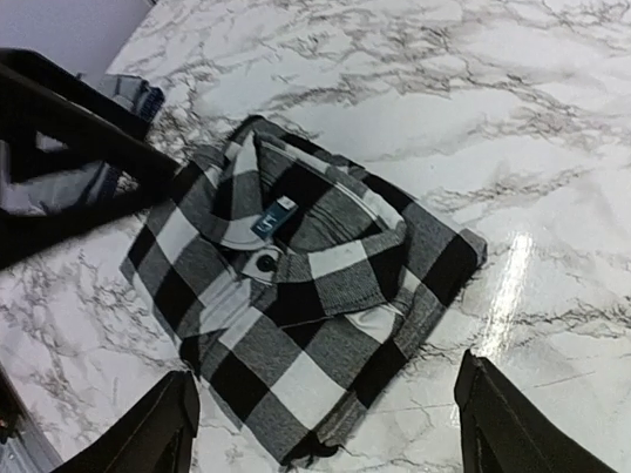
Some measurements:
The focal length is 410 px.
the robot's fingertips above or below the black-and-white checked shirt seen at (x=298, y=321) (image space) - below
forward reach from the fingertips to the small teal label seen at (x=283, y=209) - 0.192 m
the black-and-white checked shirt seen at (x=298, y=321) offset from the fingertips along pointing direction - 0.124 m
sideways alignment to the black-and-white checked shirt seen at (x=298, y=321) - left by 0.010 m
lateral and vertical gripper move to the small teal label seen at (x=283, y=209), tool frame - left by 0.022 m, down by 0.053 m
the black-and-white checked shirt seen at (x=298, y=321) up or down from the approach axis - down
